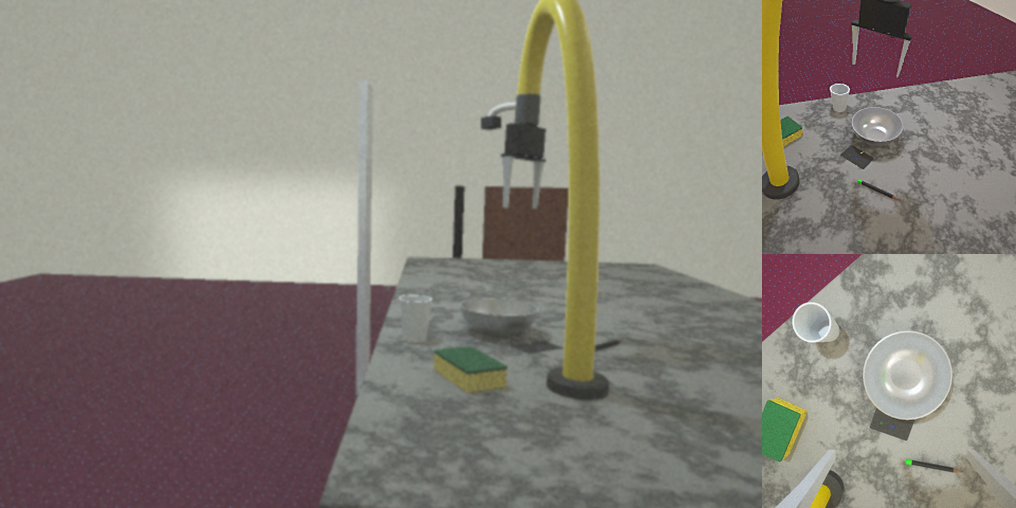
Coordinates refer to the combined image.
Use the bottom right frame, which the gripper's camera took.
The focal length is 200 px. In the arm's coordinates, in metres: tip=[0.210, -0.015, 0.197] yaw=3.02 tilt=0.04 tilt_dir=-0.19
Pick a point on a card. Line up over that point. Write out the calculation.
Card: at (892, 425)
Going straight down, the gripper lands at: (898, 398)
Offset right in the picture ≈ -0.013 m
Offset up in the picture ≈ -0.062 m
Picture right, in the arm's axes = (cos(yaw), sin(yaw)) = (cos(3.02), sin(3.02)) = (-0.993, 0.121)
Picture up, in the arm's axes = (-sin(yaw), cos(yaw)) = (-0.121, -0.993)
Move = offset right * picture right + offset up * picture up = -0.013 * (-0.993, 0.121) + (-0.062) * (-0.121, -0.993) = (0.020, 0.060) m
Target = tip + move = (0.210, -0.015) + (0.020, 0.060) = (0.230, 0.045) m
Distance to move = sqrt(0.020^2 + 0.060^2) = 0.063 m
Lined up already (within 0.02 m)? 0.063 >= 0.02, so no
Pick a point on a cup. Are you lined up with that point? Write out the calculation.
Cup: at (814, 323)
Going straight down, the gripper lands at: (898, 398)
Offset right in the picture ≈ -0.165 m
Offset up in the picture ≈ 0.148 m
Picture right, in the arm's axes = (cos(yaw), sin(yaw)) = (cos(3.02), sin(3.02)) = (-0.993, 0.121)
Picture up, in the arm's axes = (-sin(yaw), cos(yaw)) = (-0.121, -0.993)
Move = offset right * picture right + offset up * picture up = -0.165 * (-0.993, 0.121) + 0.148 * (-0.121, -0.993) = (0.146, -0.167) m
Target = tip + move = (0.210, -0.015) + (0.146, -0.167) = (0.356, -0.182) m
Distance to move = sqrt(0.146^2 + (-0.167)^2) = 0.222 m
Lined up (within 0.02 m)? 0.222 >= 0.02, so no
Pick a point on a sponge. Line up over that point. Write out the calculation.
Sponge: at (777, 429)
Going straight down, the gripper lands at: (898, 398)
Offset right in the picture ≈ -0.241 m
Offset up in the picture ≈ -0.062 m
Picture right, in the arm's axes = (cos(yaw), sin(yaw)) = (cos(3.02), sin(3.02)) = (-0.993, 0.121)
Picture up, in the arm's axes = (-sin(yaw), cos(yaw)) = (-0.121, -0.993)
Move = offset right * picture right + offset up * picture up = -0.241 * (-0.993, 0.121) + (-0.062) * (-0.121, -0.993) = (0.247, 0.032) m
Target = tip + move = (0.210, -0.015) + (0.247, 0.032) = (0.457, 0.017) m
Distance to move = sqrt(0.247^2 + 0.032^2) = 0.249 m
Lined up already (within 0.02 m)? 0.249 >= 0.02, so no
